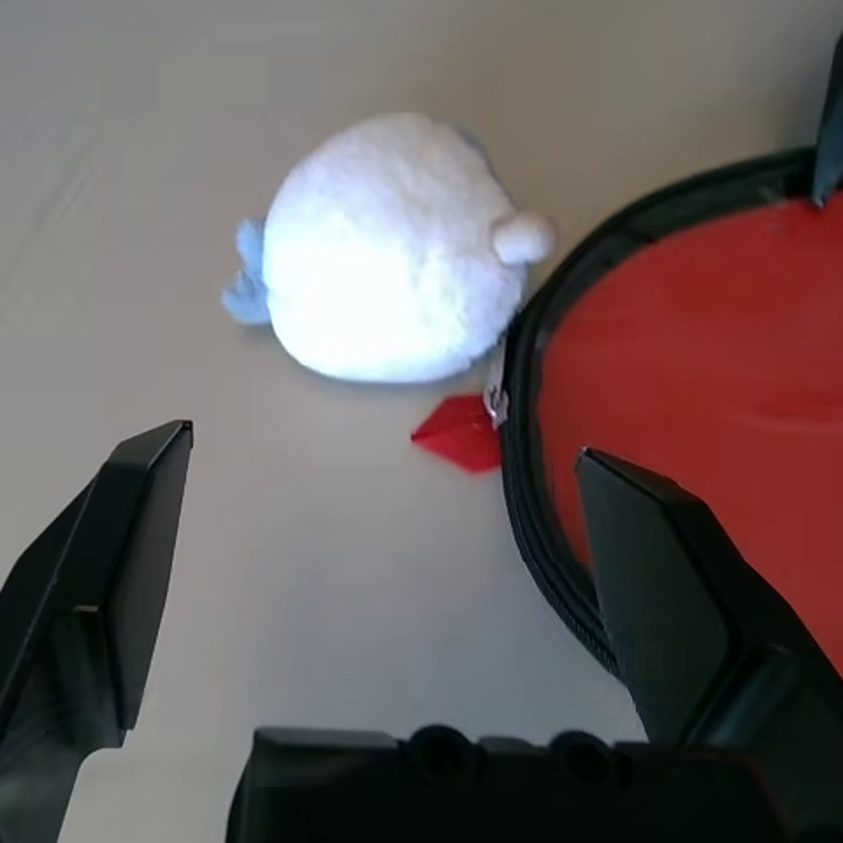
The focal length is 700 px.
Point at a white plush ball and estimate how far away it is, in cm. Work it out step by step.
Pixel: (399, 250)
Opposite edges: (291, 351), (489, 168)
Size in pixels = sqrt((489 - 291)^2 + (351 - 168)^2) = 270 px
Actual size: about 8.5 cm
Depth = focal length * actual size / size in pixels = 700 * 8.5 / 270 = 22.0 cm
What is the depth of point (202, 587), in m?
0.218
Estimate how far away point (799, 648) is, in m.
0.077
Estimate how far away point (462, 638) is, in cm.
18.9
